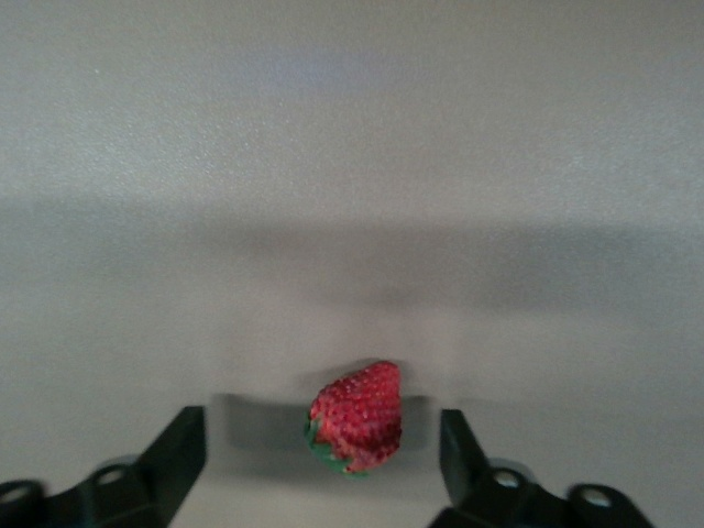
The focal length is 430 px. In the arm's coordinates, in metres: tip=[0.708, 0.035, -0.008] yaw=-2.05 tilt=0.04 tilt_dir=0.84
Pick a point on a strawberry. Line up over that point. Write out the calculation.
Strawberry: at (355, 417)
Spot straight below the gripper: (326, 420)
Gap right in the image ≈ 0.013 m
Gap up in the image ≈ 0.017 m
Image right, in the arm's axes = (cos(yaw), sin(yaw)) = (cos(-2.05), sin(-2.05)) = (-0.461, -0.887)
Image up, in the arm's axes = (-sin(yaw), cos(yaw)) = (0.887, -0.461)
Move = gap right × image right + gap up × image up = 0.013 × (-0.461, -0.887) + 0.017 × (0.887, -0.461) = (0.009, -0.019) m
New position = tip + move = (0.708, 0.035) + (0.009, -0.019) = (0.717, 0.016) m
Length of the move = √(0.009² + (-0.019)²) = 0.021 m
Lined up before the move (within 0.02 m)? 0.021 ≥ 0.02, so no
